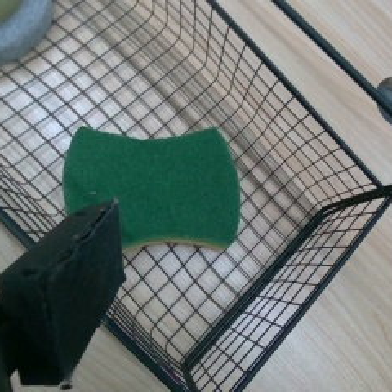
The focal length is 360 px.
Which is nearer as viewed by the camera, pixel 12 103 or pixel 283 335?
pixel 283 335

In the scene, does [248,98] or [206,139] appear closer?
[206,139]

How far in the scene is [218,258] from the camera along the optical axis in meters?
0.234

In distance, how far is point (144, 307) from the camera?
0.729ft

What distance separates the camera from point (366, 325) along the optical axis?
240mm

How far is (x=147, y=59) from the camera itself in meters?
0.256

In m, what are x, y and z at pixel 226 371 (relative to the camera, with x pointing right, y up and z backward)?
(0.019, -0.110, -0.221)

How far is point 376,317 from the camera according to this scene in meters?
0.243

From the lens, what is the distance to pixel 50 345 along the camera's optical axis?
2.66 inches

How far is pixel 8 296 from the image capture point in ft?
0.212

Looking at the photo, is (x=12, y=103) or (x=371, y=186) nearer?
(x=12, y=103)

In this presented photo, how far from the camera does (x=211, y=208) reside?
0.209 metres

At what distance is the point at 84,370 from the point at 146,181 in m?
0.114

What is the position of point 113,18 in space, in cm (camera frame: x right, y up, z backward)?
(-5.8, 12.6, -25.9)

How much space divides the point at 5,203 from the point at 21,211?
0.049ft

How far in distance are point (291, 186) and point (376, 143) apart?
0.088 m

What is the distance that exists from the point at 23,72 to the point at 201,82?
0.383 feet

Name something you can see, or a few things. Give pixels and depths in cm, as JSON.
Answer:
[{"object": "green scouring sponge", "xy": [152, 183], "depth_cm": 20.4}]
